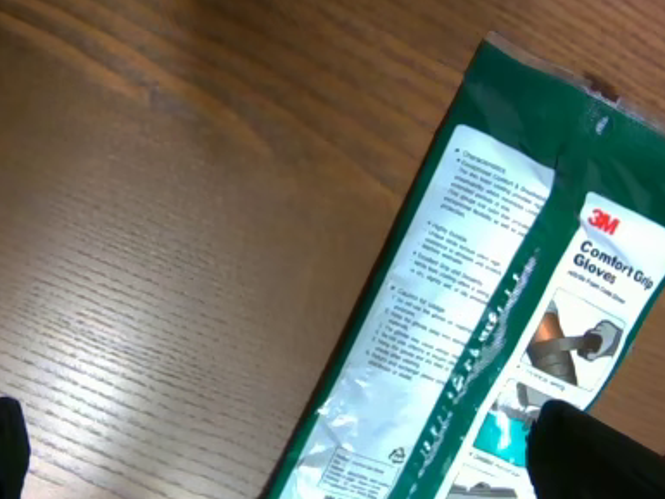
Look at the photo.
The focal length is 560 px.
From the viewpoint of this photo, point (221,220) is 0.25 meters away.
The scene depth at point (16,316) is 0.24 meters.
The depth of point (197,166) is 0.24 meters.
Point (652,202) is at a depth of 0.28 meters.
Of point (237,190) and point (601,380), the more distant from the viewpoint is point (601,380).
Measured from the camera, point (660,26) is 0.28 meters away.
